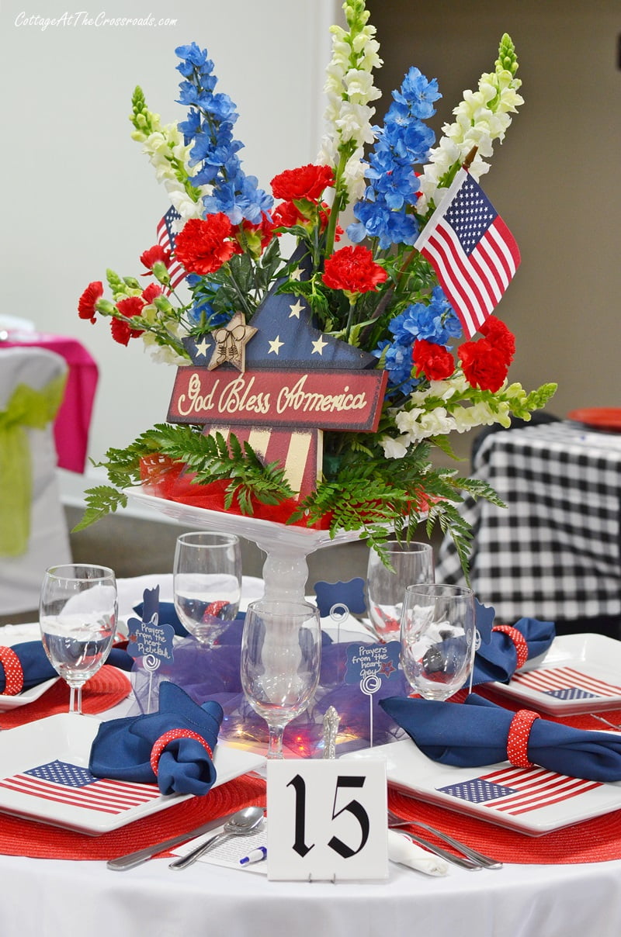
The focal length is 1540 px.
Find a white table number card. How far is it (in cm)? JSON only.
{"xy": [327, 820], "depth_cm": 143.5}
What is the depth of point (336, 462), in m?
1.768
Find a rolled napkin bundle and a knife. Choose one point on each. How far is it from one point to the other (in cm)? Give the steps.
Rolled napkin bundle: pixel (161, 745), depth ~ 159.2 cm
Knife: pixel (163, 845), depth ~ 148.0 cm
Gap across the image ~ 7.7 cm
Depth gap = 159.2 - 148.0 = 11.2 cm
Total distance = sqrt(gap across the image**2 + depth gap**2) = sqrt(7.7**2 + 11.2**2) = 13.6 cm
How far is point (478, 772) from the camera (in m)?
1.656
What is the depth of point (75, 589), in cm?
174.4
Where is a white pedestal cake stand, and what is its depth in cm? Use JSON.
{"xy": [260, 533], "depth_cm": 174.1}
